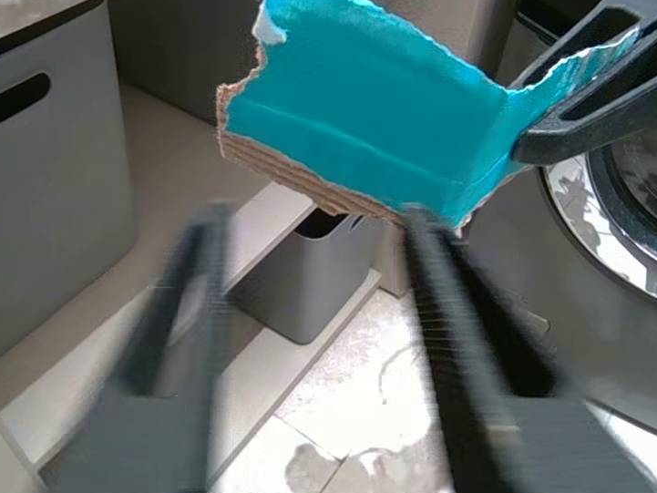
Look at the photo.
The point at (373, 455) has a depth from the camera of 41.3 inches.
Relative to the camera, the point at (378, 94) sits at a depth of 5.3 inches.
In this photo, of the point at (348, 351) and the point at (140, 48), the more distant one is the point at (348, 351).
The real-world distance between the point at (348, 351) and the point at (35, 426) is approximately 29.6 inches.
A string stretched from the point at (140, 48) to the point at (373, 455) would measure 30.4 inches.
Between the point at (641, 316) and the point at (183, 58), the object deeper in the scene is the point at (641, 316).
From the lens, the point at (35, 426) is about 20.0 inches away.
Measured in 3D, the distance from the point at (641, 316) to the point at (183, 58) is 31.2 inches.
